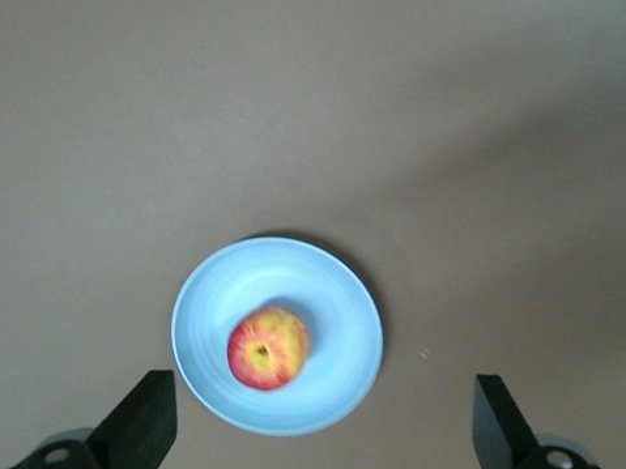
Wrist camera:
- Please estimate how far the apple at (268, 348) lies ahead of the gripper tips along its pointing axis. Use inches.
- 11 in.
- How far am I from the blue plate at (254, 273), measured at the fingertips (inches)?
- 13 in.
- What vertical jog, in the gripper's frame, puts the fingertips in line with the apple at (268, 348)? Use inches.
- Down 3 in.
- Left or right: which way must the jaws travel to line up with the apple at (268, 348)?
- Left.
